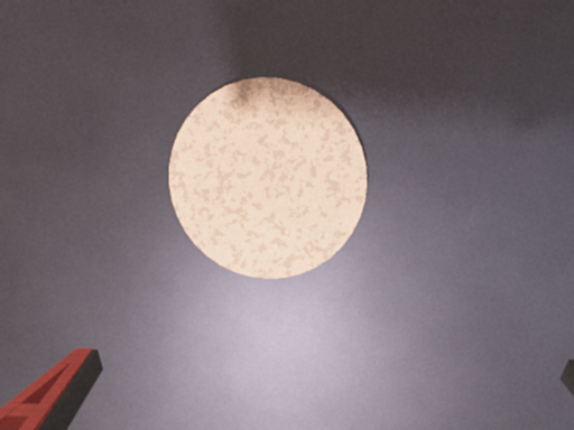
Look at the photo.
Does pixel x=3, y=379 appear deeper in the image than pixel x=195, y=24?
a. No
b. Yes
b
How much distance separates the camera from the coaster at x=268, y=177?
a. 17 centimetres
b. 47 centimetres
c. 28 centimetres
a
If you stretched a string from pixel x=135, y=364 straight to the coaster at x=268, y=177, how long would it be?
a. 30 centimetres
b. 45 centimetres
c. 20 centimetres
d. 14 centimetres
d
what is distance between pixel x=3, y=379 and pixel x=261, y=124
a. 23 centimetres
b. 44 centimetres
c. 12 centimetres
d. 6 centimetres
a
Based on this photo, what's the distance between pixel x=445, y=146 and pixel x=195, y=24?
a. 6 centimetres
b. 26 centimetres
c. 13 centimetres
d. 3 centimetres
c
